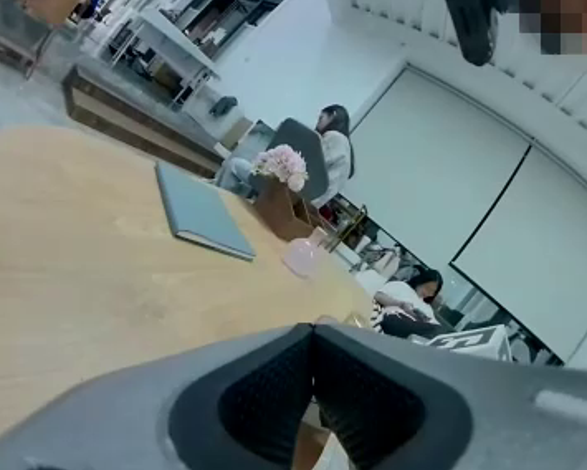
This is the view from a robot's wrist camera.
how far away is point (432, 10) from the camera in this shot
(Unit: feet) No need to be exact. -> 6 feet.
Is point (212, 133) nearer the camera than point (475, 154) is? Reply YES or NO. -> NO.
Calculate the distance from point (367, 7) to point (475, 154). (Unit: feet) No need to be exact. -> 8 feet.
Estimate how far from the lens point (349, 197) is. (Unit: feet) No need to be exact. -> 9 feet.
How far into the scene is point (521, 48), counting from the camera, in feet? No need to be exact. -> 4 feet.
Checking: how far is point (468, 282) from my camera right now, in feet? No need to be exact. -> 7 feet.
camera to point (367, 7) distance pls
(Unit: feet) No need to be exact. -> 8 feet.
